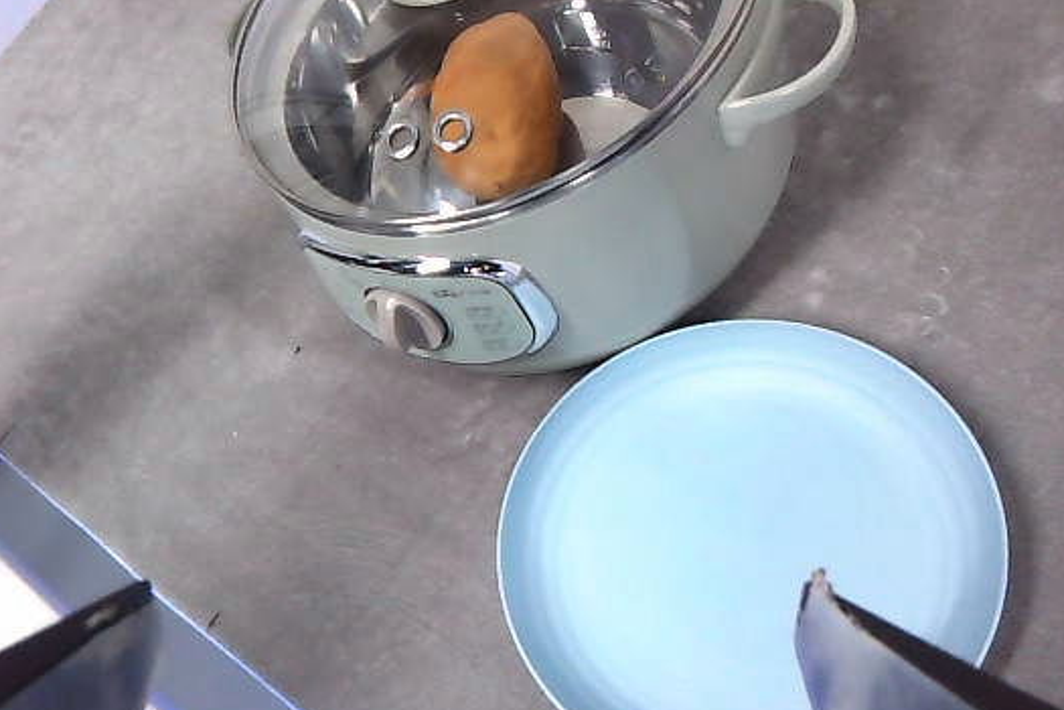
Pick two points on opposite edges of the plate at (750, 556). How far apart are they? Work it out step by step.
Real size ~ 20.1 cm
Opposite edges: (554, 703), (941, 394)
Size in pixels = sqrt((941 - 554)**2 + (703 - 394)**2) = 495 px
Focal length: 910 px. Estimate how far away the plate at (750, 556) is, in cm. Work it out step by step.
Depth = focal length * real size / size in pixels = 910 * 20.1 / 495 = 37.0 cm
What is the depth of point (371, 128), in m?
0.49
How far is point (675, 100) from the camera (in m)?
0.34
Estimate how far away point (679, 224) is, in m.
0.38
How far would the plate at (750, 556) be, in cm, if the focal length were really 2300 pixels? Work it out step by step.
Depth = focal length * real size / size in pixels = 2300 * 20.1 / 495 = 93.4 cm
